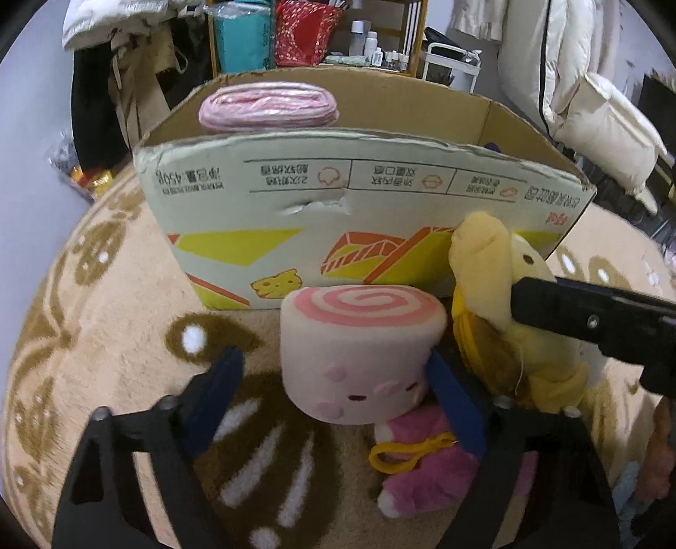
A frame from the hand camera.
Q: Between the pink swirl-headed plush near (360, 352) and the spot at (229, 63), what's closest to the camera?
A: the pink swirl-headed plush near (360, 352)
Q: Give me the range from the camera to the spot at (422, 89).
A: 18 cm
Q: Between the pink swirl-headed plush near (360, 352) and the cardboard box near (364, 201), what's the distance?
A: 6 cm
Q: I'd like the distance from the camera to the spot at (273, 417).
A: 13 cm
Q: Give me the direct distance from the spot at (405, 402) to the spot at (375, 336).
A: 4 cm
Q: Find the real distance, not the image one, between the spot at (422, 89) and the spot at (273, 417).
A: 26 cm
